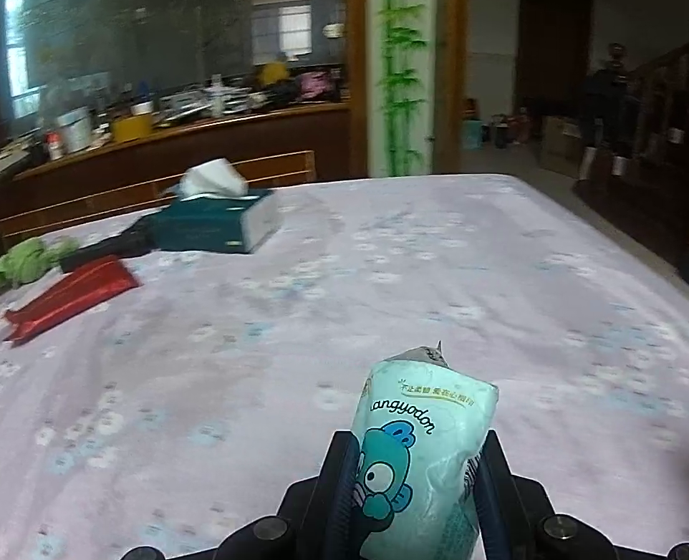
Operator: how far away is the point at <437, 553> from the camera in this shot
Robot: Approx. 86 millimeters
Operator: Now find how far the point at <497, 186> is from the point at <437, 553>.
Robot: Approx. 675 millimeters
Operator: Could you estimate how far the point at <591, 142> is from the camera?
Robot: Approx. 2901 millimeters
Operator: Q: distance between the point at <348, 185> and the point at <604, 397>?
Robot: Approx. 535 millimeters
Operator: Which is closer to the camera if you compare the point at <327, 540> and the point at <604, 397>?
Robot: The point at <327, 540>
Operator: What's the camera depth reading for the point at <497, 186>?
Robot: Approx. 682 millimeters
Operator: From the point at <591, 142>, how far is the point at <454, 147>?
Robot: Approx. 2448 millimeters
